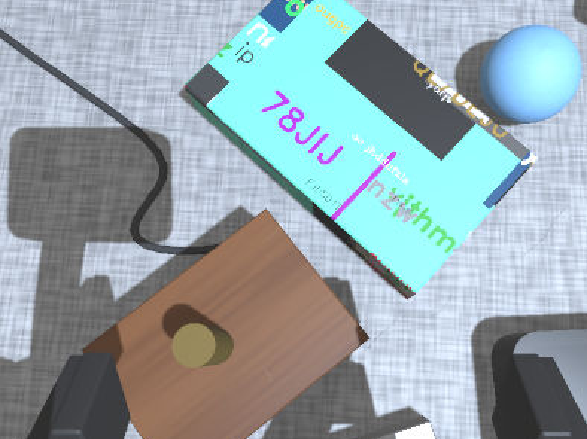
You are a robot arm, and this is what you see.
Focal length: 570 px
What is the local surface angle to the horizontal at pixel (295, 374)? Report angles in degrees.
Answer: ~0 deg.
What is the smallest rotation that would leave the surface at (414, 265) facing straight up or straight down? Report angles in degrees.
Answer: ~0 deg.
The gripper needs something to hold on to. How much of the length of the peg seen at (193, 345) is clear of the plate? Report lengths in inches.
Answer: ~1.3 inches.
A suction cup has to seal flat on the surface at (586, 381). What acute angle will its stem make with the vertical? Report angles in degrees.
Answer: ~0 deg.
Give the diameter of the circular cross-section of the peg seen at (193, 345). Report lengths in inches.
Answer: ~0.5 inches.
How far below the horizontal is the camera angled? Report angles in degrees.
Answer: ~77 deg.
